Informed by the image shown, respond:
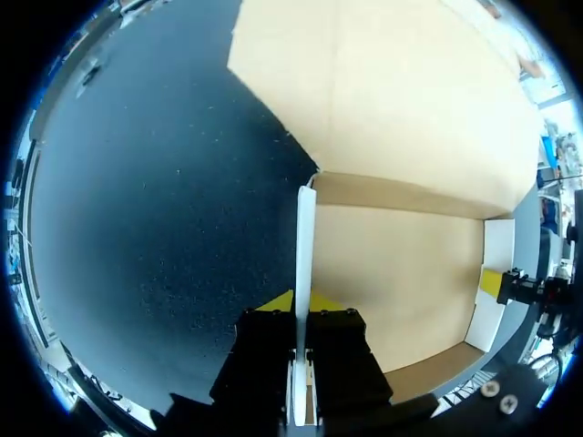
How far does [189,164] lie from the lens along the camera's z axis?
0.103m

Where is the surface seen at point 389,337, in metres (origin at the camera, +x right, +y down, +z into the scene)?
(0.067, 0.085, 0.116)

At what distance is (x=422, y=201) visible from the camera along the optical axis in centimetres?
11.6

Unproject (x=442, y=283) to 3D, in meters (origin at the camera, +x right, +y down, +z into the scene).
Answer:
(0.115, 0.047, 0.120)

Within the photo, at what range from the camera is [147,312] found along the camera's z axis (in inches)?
3.80

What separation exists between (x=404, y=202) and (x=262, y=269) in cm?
10.1

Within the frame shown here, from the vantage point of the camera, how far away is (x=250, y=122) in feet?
0.351

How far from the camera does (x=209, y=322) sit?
4.03 inches

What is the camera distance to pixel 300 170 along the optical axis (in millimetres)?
110

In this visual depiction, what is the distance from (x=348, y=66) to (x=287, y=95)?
6.4cm

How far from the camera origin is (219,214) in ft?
0.342

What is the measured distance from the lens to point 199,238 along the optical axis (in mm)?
103

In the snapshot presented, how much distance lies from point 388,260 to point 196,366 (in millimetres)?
162

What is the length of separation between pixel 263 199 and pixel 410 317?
5.33 inches

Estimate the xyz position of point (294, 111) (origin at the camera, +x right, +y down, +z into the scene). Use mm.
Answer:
(-4, -75, 110)

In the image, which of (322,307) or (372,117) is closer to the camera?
(322,307)

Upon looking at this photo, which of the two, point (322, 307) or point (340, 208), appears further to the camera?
point (340, 208)

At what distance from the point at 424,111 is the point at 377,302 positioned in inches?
6.46

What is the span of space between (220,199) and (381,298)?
0.120 m

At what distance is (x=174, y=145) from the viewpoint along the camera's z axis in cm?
10.1

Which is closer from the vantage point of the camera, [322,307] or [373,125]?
[322,307]
